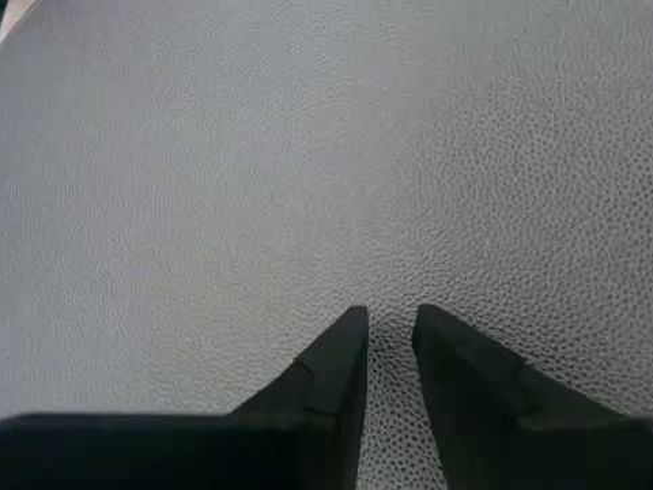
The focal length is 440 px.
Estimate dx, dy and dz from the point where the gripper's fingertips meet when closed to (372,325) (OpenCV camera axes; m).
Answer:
(-0.004, 0.002, 0.006)

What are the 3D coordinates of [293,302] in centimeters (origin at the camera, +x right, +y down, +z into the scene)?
(-0.9, 1.6, 12.3)

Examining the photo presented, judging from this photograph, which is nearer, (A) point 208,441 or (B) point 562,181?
(A) point 208,441

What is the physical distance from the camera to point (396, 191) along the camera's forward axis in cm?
11.9

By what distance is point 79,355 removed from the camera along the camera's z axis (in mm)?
145

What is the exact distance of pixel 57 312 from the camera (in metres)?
0.153

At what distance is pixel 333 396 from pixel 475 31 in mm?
108

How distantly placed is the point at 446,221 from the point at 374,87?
0.149ft

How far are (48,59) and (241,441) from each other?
7.97 inches

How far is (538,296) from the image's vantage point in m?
0.101

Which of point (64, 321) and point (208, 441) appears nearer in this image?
point (208, 441)

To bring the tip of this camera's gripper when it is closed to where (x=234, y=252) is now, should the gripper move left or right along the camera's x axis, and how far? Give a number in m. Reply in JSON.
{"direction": "left", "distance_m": 0.043}

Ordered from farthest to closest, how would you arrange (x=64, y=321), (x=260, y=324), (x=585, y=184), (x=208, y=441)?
1. (x=64, y=321)
2. (x=260, y=324)
3. (x=585, y=184)
4. (x=208, y=441)

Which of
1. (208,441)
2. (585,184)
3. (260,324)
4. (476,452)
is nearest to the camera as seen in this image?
(208,441)

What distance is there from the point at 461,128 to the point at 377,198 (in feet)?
0.096

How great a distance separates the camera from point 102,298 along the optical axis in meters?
0.147

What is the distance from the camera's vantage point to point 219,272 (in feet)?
0.436

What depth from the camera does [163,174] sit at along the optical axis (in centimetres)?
14.8

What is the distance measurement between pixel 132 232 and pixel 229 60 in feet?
0.215

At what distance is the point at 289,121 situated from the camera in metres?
0.135

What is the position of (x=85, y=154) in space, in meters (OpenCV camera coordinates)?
(-0.088, -0.033, 0.163)

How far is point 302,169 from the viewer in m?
0.130

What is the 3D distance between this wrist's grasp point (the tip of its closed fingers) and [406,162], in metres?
0.043

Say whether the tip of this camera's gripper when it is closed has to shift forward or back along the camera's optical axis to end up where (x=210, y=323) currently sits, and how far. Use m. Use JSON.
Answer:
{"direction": "forward", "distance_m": 0.022}

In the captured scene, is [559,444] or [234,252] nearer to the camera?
[559,444]

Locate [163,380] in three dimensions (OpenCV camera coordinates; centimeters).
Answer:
(-4.8, 4.0, 13.2)

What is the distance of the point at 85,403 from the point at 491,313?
125mm
